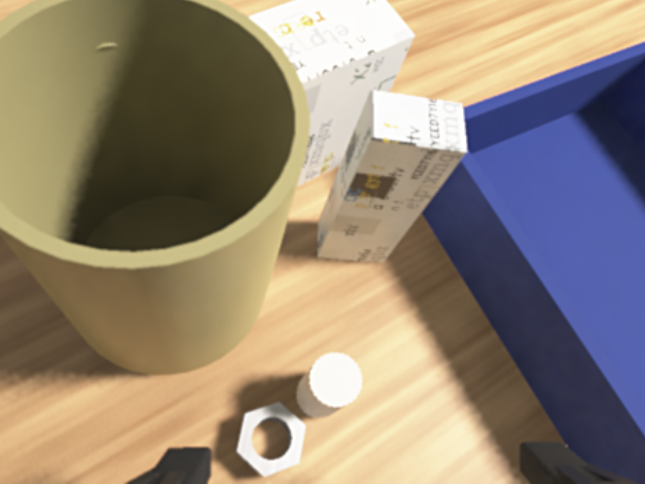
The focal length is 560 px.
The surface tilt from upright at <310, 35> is 90°.
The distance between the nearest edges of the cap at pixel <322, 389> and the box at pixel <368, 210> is 4 cm.
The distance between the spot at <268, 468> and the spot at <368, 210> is 8 cm.
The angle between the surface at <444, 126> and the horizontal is 0°.
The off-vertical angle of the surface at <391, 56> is 0°.
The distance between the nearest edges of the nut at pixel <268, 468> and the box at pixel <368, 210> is 6 cm.
